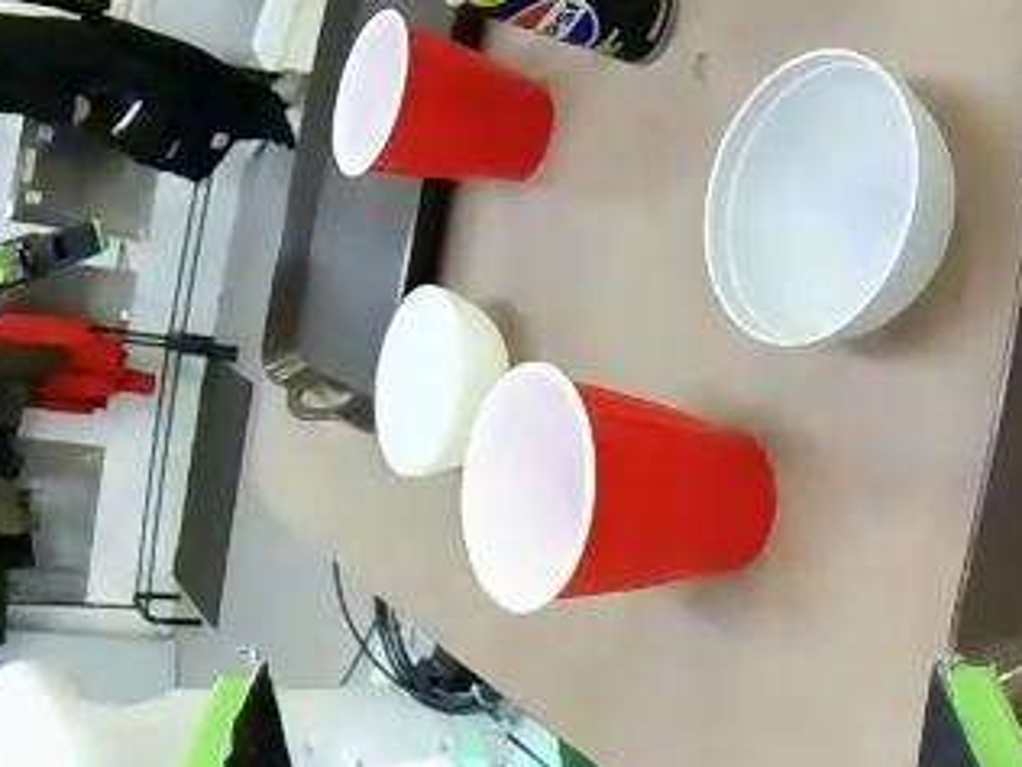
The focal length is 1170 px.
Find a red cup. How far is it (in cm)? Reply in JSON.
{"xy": [425, 108], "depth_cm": 61.3}
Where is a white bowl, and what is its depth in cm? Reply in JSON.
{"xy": [826, 218], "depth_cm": 47.3}
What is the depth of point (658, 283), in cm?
57.5
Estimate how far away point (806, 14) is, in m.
0.51
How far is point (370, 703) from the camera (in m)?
0.94
